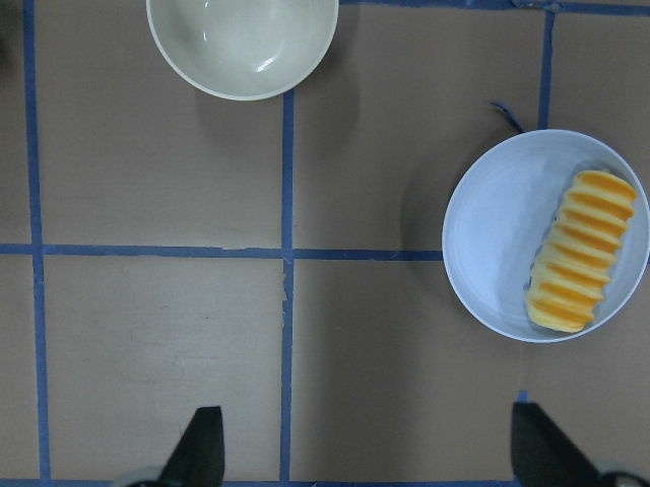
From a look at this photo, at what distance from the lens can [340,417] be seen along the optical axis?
1.565ft

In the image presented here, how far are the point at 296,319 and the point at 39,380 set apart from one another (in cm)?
25.7

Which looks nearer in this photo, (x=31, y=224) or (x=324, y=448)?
(x=31, y=224)

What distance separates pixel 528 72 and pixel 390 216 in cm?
18.2

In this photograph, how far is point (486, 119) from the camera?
44.1 centimetres

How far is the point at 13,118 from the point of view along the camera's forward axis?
425 millimetres

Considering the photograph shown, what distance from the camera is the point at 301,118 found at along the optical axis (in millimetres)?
434

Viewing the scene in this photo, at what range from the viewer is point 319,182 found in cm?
44.4

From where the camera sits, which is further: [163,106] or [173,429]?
[173,429]

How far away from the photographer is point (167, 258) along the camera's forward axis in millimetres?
448

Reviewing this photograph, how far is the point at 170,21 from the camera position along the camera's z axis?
37.9 centimetres

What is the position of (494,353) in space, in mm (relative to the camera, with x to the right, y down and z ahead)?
(163, 113, 481)

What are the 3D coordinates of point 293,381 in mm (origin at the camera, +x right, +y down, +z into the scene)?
(-40, 138, 469)

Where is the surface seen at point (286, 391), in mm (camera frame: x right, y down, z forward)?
(-46, 147, 470)

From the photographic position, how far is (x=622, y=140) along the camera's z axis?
449 millimetres

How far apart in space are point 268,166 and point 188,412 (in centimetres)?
25.4

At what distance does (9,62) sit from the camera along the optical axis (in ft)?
1.369

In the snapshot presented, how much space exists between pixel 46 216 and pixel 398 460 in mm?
418

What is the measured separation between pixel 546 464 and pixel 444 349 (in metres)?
0.374

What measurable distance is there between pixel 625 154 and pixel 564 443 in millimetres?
429

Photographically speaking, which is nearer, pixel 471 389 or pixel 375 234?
pixel 375 234
